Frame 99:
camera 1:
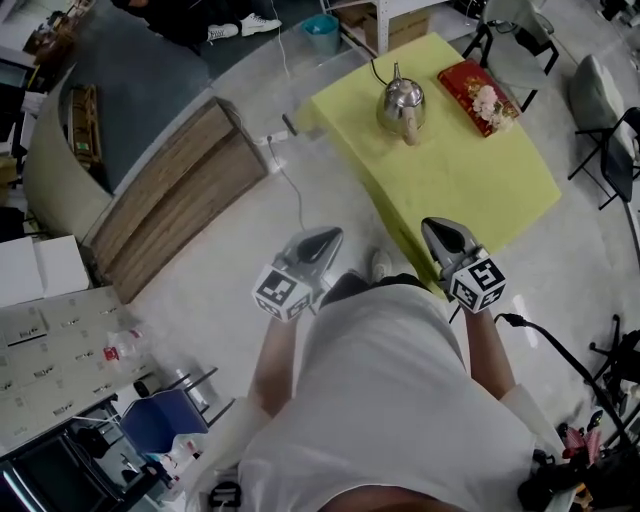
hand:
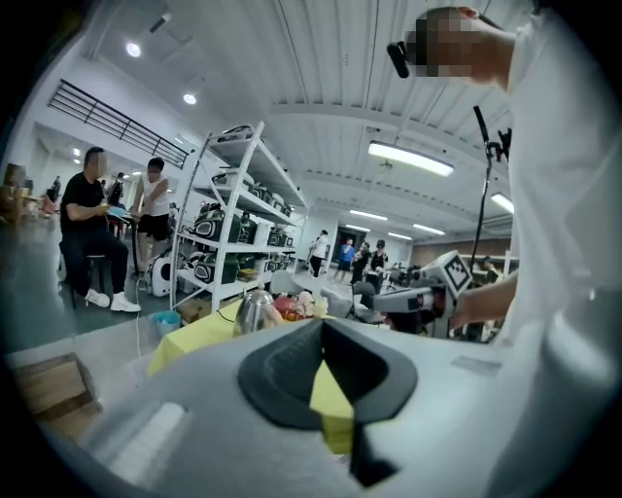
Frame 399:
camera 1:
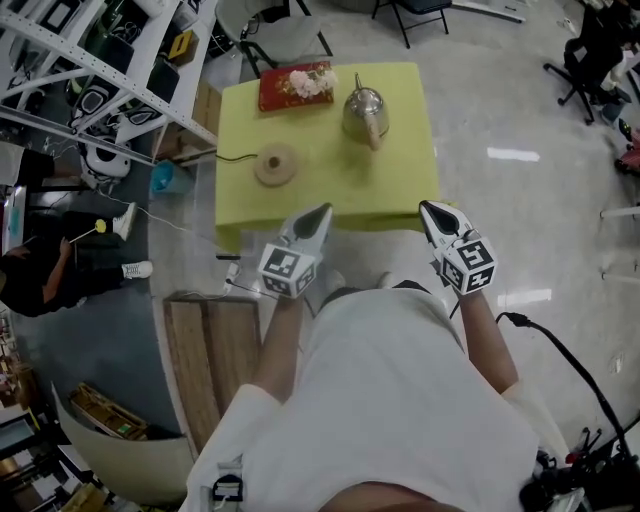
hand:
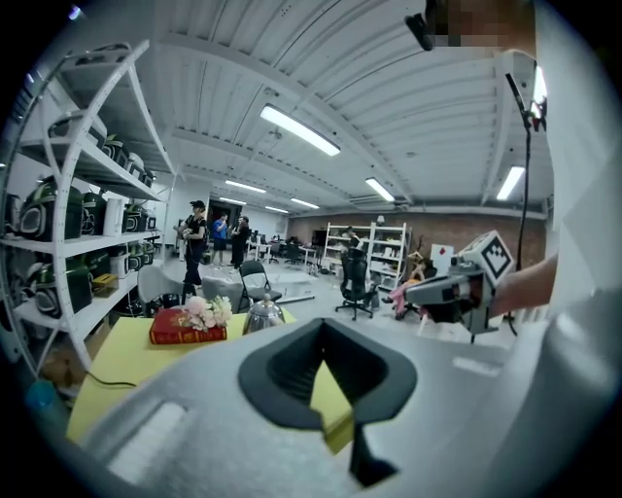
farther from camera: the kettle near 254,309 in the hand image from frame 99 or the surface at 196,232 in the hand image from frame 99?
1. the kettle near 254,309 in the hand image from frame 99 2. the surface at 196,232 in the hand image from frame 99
2. the surface at 196,232 in the hand image from frame 99
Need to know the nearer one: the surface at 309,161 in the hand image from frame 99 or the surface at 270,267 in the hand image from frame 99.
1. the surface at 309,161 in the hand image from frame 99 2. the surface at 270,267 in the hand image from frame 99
2. the surface at 270,267 in the hand image from frame 99
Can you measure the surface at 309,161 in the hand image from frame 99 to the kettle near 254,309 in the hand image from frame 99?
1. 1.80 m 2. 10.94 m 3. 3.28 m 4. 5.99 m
3. 3.28 m
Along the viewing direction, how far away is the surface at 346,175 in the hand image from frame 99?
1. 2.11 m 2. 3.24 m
2. 3.24 m
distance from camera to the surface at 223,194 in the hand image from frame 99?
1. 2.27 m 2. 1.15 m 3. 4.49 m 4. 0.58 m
2. 1.15 m
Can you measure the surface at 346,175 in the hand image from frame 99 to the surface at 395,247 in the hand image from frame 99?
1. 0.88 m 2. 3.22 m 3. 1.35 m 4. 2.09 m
2. 3.22 m
